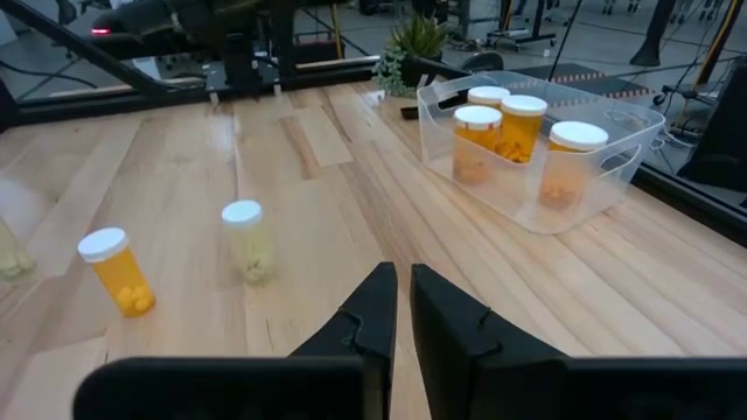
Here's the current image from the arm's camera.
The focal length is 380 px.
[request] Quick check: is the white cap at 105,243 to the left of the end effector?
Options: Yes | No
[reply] Yes
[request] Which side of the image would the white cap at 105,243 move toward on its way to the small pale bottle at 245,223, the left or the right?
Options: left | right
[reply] right
